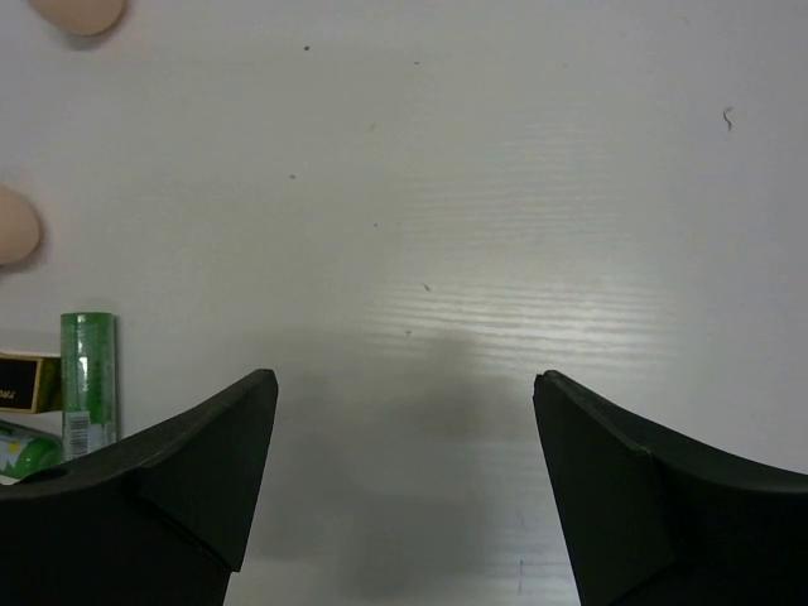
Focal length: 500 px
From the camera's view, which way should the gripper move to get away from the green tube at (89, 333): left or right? Right
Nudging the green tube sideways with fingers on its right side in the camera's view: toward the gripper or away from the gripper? Away from the gripper
